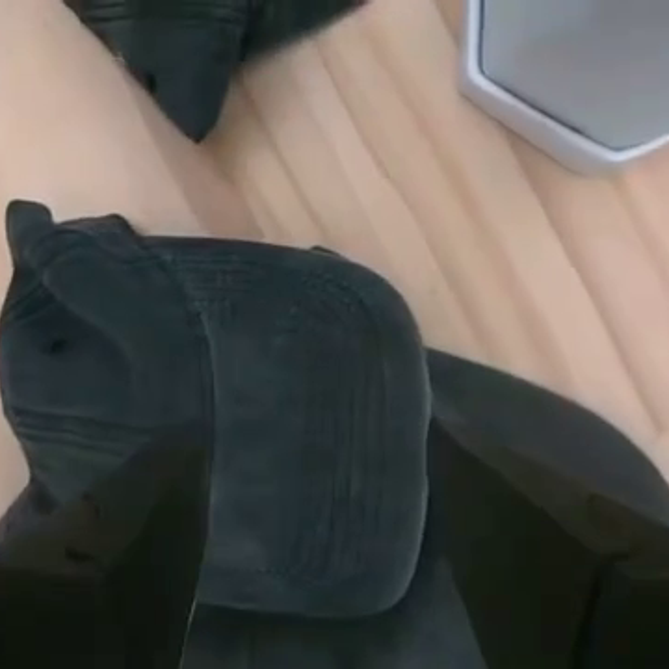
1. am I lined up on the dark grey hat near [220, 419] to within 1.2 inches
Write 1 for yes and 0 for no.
0
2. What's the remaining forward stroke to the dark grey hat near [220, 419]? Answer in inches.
3.8
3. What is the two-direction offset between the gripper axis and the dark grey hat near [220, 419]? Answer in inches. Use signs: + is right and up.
-1.1, -1.8
